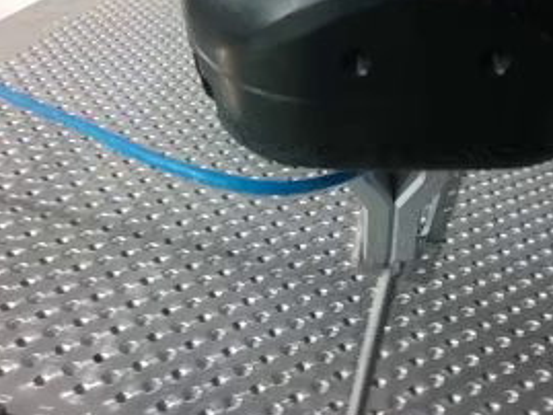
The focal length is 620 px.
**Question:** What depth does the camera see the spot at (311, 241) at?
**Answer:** Approximately 42.1 cm

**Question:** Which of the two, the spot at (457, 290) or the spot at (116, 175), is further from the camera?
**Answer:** The spot at (116, 175)

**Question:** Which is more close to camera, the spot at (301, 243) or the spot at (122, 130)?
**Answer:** The spot at (301, 243)

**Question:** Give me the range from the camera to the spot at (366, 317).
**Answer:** Approximately 36.3 cm

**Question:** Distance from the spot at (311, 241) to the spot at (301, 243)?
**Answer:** Approximately 0.9 cm

